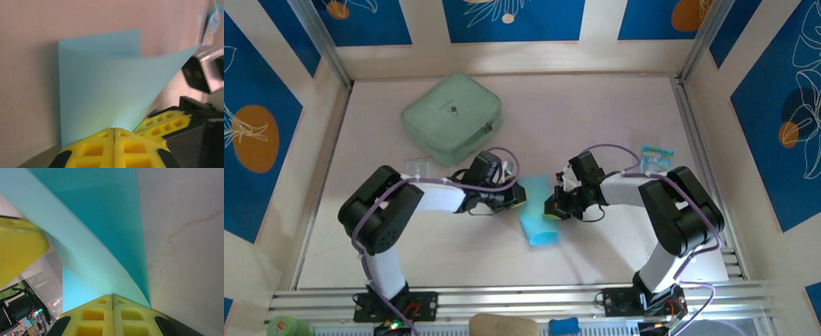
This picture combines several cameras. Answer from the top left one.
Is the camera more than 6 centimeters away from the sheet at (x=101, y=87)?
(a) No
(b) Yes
b
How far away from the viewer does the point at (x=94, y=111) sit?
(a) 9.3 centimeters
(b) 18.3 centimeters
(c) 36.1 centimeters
a
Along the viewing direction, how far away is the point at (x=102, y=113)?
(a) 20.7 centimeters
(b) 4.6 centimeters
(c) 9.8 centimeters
c
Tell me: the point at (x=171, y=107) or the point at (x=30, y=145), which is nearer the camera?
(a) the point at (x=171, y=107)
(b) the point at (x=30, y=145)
b
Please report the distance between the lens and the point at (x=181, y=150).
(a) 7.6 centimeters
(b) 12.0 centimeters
b
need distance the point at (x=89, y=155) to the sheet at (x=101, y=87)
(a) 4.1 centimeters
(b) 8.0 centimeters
a
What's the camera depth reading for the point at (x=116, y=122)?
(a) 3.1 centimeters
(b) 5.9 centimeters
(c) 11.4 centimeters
c
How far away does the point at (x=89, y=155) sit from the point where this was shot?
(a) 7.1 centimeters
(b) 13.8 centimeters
a
